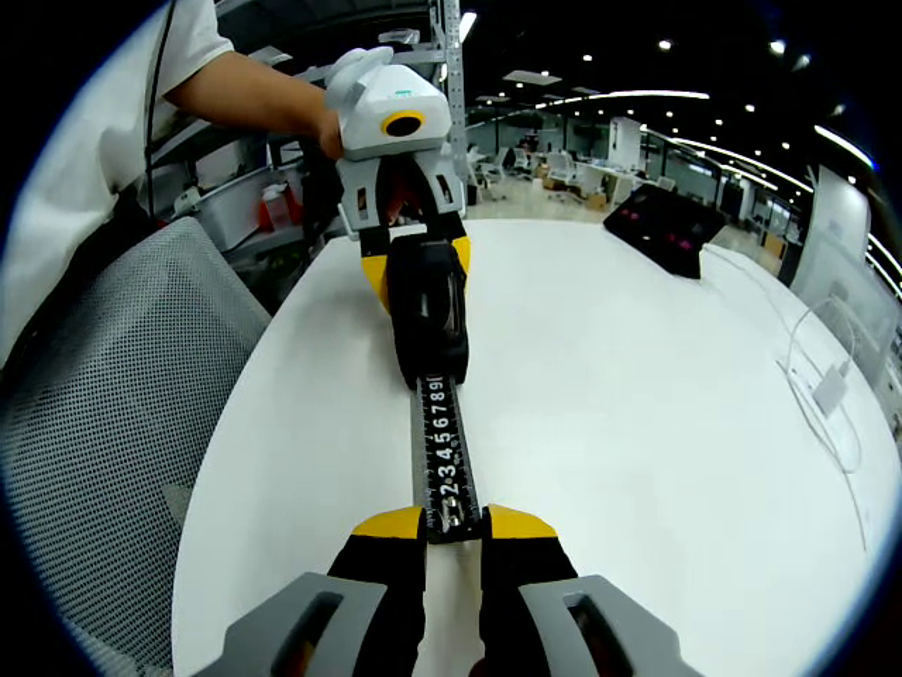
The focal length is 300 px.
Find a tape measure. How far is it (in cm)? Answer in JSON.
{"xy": [448, 490], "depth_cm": 12.1}
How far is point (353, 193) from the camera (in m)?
0.189
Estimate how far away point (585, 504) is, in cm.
12.6
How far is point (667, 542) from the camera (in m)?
0.101
